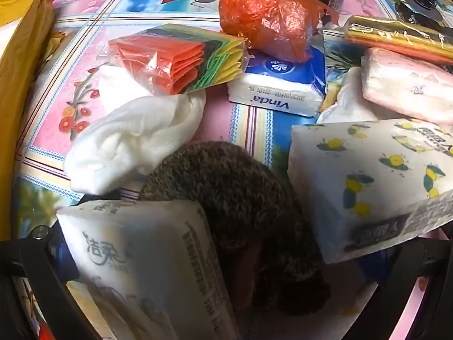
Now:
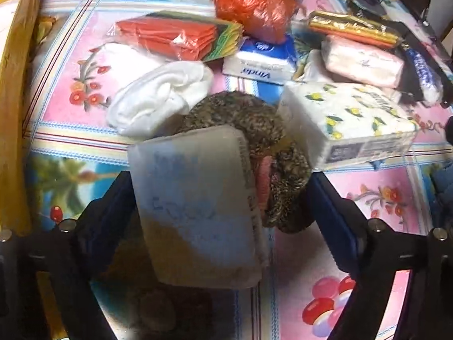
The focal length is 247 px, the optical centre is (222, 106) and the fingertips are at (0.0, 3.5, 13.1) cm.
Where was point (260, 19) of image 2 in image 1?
[270, 31]
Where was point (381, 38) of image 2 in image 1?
[439, 51]
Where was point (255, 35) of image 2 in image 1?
[268, 52]
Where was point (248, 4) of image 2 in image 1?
[254, 11]
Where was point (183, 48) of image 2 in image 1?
[155, 77]
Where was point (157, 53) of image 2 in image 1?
[140, 79]
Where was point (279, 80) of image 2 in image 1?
[301, 111]
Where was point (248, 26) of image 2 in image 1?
[256, 40]
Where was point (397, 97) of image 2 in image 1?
out of view
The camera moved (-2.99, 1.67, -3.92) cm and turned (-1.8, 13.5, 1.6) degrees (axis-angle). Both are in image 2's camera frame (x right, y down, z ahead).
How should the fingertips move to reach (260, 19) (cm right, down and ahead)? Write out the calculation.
Match in image 1: (270, 31)
Lens distortion: small
Without the rotation = (270, 31) rotated by (1.8, -13.5, -1.6) degrees = (209, 23)
Shift in x = 209 - 260 = -51 px
Pixels from centre = 209 - 222 = -13 px
Depth = (focal length × move right - pixels from centre × move ahead) / shift = (247 × (-2.99) - (-13) × (-3.92)) / (-51) = (-738.53 - 50.96) / (-51) = -789.49 / (-51) = 15.5 cm
Right of the camera ≈ 2.5 cm
Down from the camera ≈ -5.7 cm
Offset = (right, down, depth) - fingertips = (2.5, -5.7, 15.5) - (0.0, 3.5, 13.1) = (2.5, -9.2, 2.4) cm
Between the fingers? no
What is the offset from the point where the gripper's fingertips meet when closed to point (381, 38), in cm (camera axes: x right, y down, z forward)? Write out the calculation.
Match in image 1: (439, 51)
Lens distortion: too large to triangulate
Depth by eye ≈ 17.3 cm
Right of the camera ≈ 13.6 cm
Down from the camera ≈ -5.8 cm
Offset = (right, down, depth) - fingertips = (13.6, -5.8, 17.3) - (0.0, 3.5, 13.1) = (13.6, -9.3, 4.2) cm
Between the fingers? no
